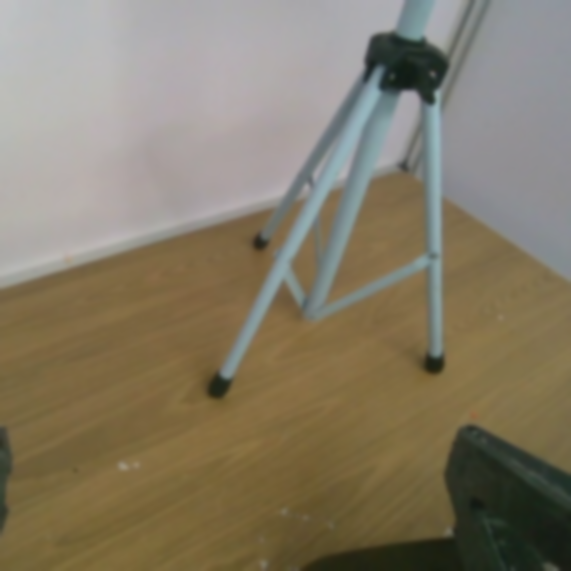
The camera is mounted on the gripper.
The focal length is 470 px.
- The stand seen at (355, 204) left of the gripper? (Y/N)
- N.
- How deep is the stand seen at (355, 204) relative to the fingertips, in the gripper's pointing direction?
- 13.1 inches.
